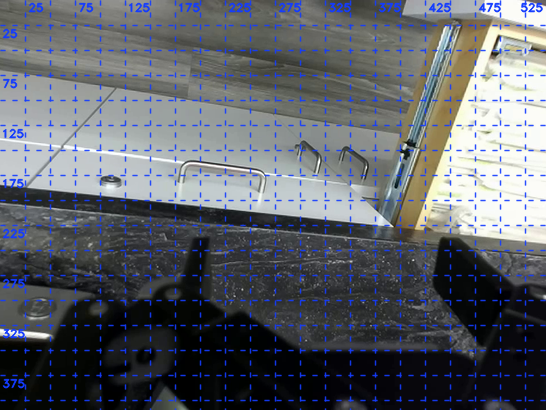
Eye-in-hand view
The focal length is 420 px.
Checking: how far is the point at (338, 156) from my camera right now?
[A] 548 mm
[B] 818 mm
[B] 818 mm
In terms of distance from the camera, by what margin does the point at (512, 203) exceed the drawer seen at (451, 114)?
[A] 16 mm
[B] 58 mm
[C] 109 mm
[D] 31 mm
[C] 109 mm
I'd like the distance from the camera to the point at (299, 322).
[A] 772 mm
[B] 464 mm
[B] 464 mm
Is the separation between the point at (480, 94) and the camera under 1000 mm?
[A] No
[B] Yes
[B] Yes
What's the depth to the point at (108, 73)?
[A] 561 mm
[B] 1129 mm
[B] 1129 mm
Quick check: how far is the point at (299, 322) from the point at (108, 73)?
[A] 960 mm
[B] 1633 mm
[A] 960 mm
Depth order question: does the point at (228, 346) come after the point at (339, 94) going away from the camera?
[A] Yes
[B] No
[B] No
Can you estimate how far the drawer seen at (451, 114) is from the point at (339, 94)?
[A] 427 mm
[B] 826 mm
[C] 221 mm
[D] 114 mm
[B] 826 mm
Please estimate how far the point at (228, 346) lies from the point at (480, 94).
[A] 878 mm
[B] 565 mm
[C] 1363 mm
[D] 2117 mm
[B] 565 mm
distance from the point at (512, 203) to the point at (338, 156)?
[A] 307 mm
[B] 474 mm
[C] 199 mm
[A] 307 mm
